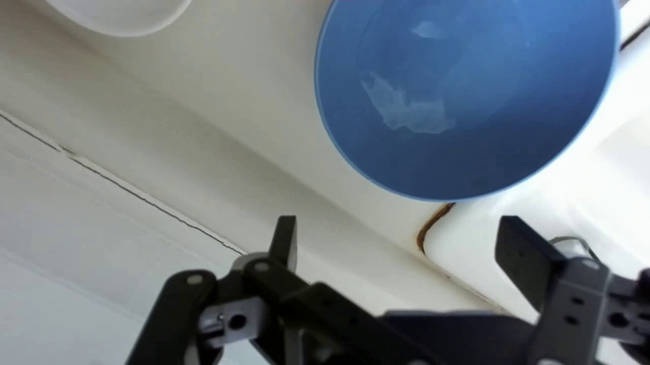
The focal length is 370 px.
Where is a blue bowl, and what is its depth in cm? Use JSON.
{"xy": [461, 81], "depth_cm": 28.1}
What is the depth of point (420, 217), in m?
0.353
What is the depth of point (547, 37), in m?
0.248
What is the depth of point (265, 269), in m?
0.113
